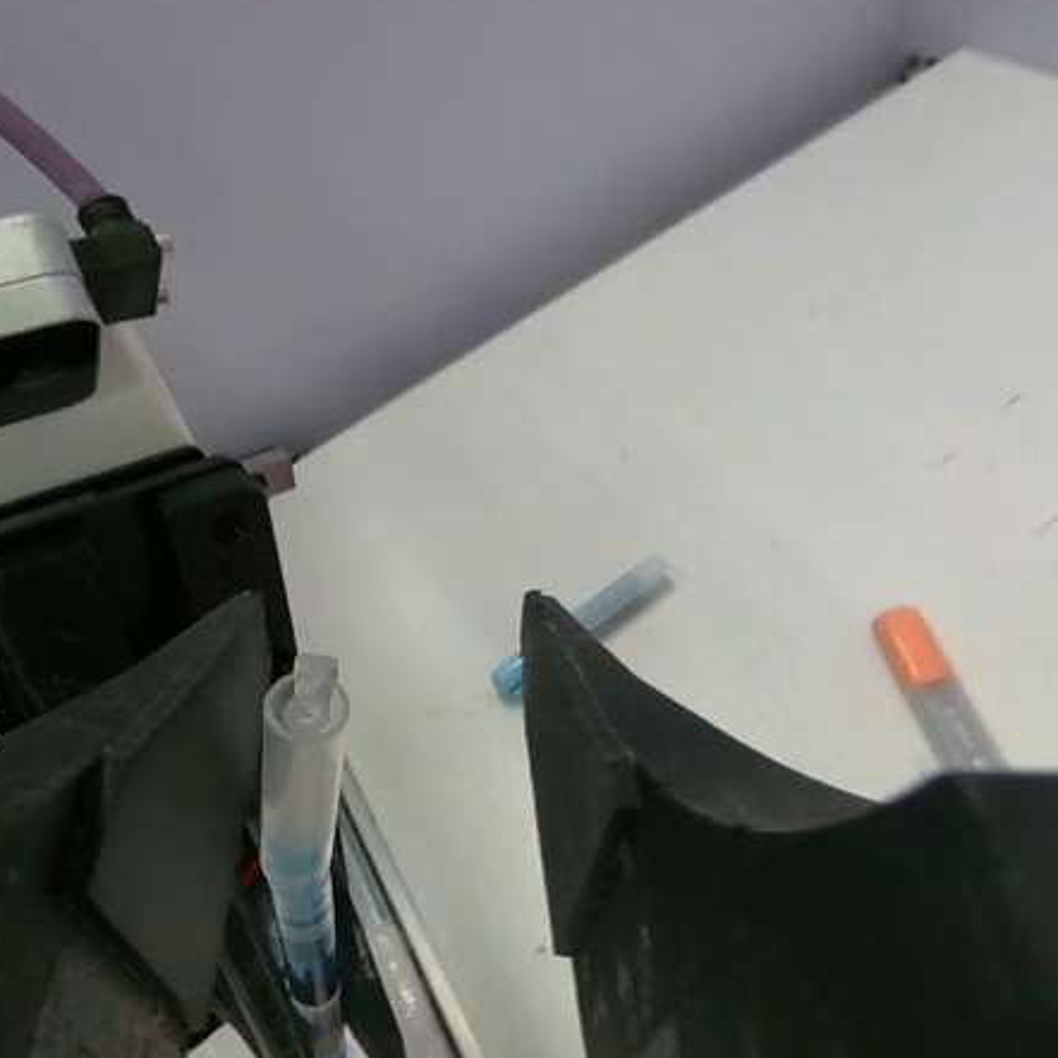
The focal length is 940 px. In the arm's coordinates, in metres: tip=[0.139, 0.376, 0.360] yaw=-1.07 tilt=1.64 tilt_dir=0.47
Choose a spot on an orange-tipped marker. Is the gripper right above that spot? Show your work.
Orange-tipped marker: at (958, 736)
Going straight down, the gripper lands: below the image
Error right in the image ≈ 0.133 m
Error up in the image ≈ 0.124 m
Image right, in the arm's axes = (cos(yaw), sin(yaw)) = (cos(-1.07), sin(-1.07)) = (0.480, -0.877)
Image up, in the arm's axes = (-sin(yaw), cos(yaw)) = (0.877, 0.480)
Move = error right × image right + error up × image up = 0.133 × (0.480, -0.877) + 0.124 × (0.877, 0.480) = (0.173, -0.057) m
Target = tip + move = (0.139, 0.376) + (0.173, -0.057) = (0.312, 0.319) m
Length of the move = √(0.173² + (-0.057)²) = 0.182 m
Lined up (within 0.02 m)? 0.182 ≥ 0.02, so no
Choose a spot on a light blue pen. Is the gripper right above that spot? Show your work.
Light blue pen: at (649, 580)
Going straight down, the gripper lands: below the image
Error right in the image ≈ 0.014 m
Error up in the image ≈ 0.246 m
Image right, in the arm's axes = (cos(yaw), sin(yaw)) = (cos(-1.07), sin(-1.07)) = (0.480, -0.877)
Image up, in the arm's axes = (-sin(yaw), cos(yaw)) = (0.877, 0.480)
Move = error right × image right + error up × image up = 0.014 × (0.480, -0.877) + 0.246 × (0.877, 0.480) = (0.222, 0.106) m
Target = tip + move = (0.139, 0.376) + (0.222, 0.106) = (0.361, 0.482) m
Length of the move = √(0.222² + 0.106²) = 0.246 m
Lined up (within 0.02 m)? 0.246 ≥ 0.02, so no
